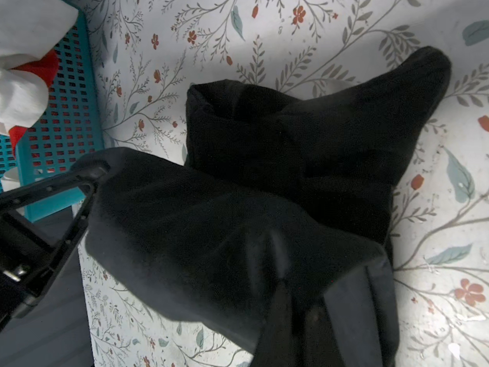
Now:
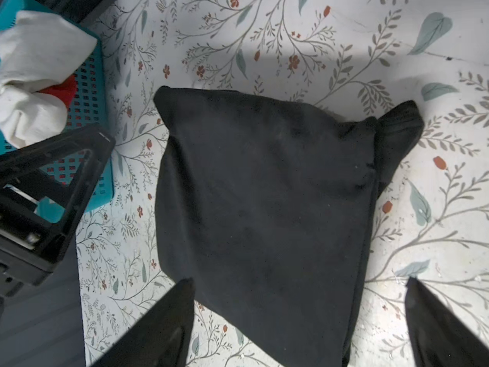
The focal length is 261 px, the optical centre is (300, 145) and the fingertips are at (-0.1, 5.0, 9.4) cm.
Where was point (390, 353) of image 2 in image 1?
[421, 352]
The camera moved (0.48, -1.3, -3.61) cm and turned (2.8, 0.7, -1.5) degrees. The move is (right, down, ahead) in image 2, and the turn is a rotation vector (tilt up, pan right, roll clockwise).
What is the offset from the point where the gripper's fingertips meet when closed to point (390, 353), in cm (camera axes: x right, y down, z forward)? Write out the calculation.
In image 1: (421, 352)
Lens distortion: small
Corrected for the turn = (421, 352) rotated by (-2.8, -0.7, 1.5) degrees = (416, 376)
Parallax in x = 416 - 390 = 26 px
Pixels from centre = 416 - 300 = 116 px
Depth = (focal length * move right - pixels from centre * move ahead) / parallax = (261 * 0.48 - 116 * (-3.61)) / 26 = (125.28 - (-418.76)) / 26 = 544.04 / 26 = 20.9 cm
Right of the camera: about 7.3 cm
Down from the camera: about 15.6 cm
From the fingertips = (right, down, depth) - fingertips = (7.3, 15.6, 20.9) - (-0.1, 5.0, 9.4) = (7.4, 10.6, 11.5) cm
Is that point where the fingertips would close? no
